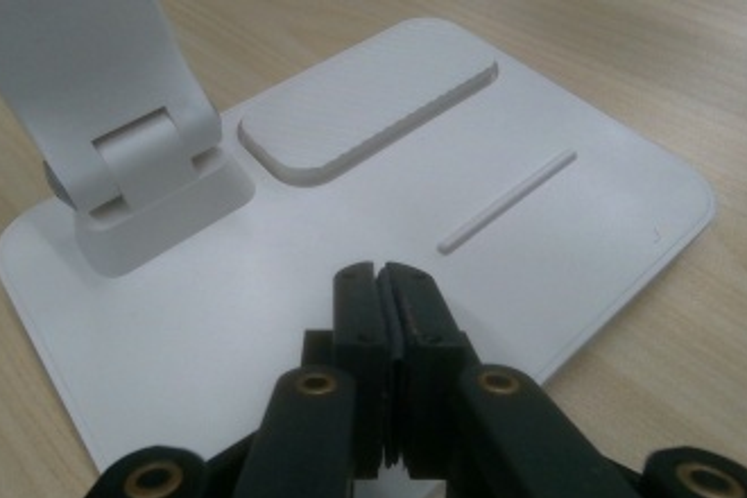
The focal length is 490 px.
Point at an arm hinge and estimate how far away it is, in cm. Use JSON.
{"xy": [136, 170], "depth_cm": 11.3}
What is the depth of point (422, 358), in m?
0.072
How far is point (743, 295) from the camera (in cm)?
13.3
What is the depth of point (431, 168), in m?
0.141
